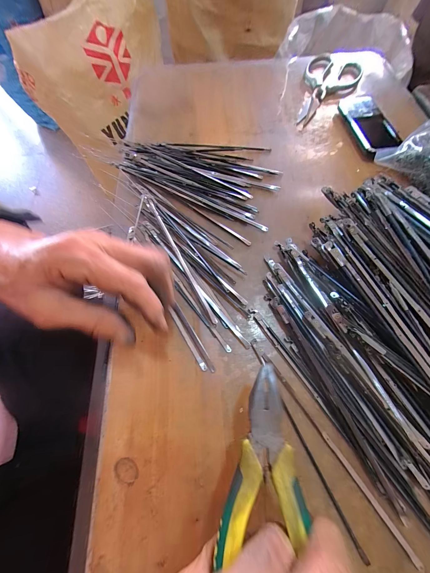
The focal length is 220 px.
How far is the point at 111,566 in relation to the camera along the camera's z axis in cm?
16.0

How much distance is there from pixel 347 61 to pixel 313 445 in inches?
24.89

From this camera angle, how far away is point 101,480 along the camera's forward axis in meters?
0.180

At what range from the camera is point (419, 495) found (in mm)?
167

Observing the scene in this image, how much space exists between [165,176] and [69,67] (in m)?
0.528

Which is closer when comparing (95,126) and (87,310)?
(87,310)

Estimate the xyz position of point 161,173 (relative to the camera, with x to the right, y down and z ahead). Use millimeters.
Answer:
(-75, -157, 304)

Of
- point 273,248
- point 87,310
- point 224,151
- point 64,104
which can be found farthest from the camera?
point 64,104

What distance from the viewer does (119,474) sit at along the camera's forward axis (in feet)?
0.592

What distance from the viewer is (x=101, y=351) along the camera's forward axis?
0.214 metres

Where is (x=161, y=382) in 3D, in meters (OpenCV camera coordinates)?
(-0.051, 0.091, 0.208)

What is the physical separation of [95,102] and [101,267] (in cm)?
72.0

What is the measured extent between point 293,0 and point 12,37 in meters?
0.740

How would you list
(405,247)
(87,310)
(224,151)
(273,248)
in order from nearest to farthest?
(87,310), (405,247), (273,248), (224,151)

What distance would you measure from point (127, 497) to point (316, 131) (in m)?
0.504

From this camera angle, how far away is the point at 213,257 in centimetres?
25.4

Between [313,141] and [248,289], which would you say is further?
[313,141]

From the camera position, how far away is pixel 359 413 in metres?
0.188

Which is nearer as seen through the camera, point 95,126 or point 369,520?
point 369,520

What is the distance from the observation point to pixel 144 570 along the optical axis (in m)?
0.159

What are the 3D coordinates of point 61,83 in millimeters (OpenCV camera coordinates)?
(-377, -500, 541)

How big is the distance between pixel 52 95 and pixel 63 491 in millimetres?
815

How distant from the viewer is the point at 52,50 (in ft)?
1.614
